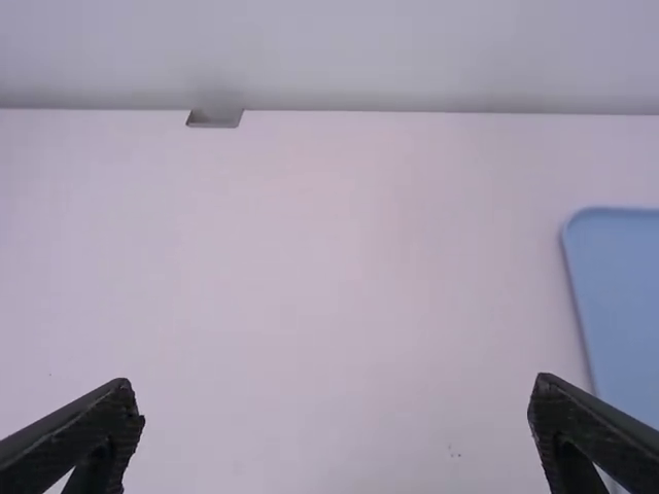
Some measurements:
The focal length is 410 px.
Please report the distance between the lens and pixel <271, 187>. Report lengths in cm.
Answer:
Around 40.7 centimetres.
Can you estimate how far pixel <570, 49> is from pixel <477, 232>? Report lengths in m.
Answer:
Around 0.214 metres.
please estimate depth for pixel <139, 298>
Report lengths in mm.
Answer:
Around 349 millimetres.
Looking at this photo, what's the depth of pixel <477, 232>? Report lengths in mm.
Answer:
Around 360 millimetres.
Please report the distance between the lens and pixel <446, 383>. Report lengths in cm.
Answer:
Around 29.2 centimetres.
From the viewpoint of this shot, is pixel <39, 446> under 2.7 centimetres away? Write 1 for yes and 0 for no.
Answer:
0
